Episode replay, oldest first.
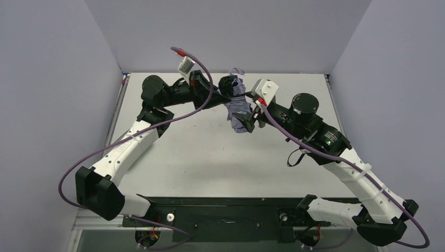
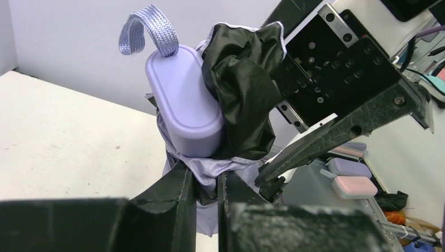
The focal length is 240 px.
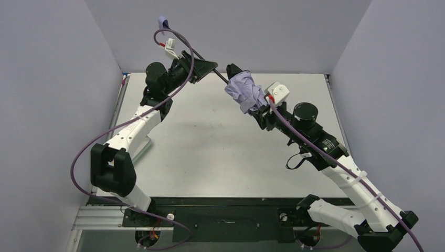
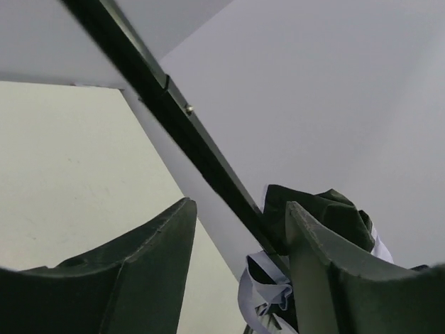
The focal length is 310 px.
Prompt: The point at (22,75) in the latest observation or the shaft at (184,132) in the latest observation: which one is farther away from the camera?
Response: the point at (22,75) in the latest observation

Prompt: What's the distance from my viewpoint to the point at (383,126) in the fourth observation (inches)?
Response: 27.8 inches

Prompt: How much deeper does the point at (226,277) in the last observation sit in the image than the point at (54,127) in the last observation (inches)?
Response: 7.9 inches

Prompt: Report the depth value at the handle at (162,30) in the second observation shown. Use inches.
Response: 4.0 inches

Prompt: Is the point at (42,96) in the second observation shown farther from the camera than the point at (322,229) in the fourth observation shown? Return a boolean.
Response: true

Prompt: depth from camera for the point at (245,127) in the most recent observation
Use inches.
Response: 32.0 inches

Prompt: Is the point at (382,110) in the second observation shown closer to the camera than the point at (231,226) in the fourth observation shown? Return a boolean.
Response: true

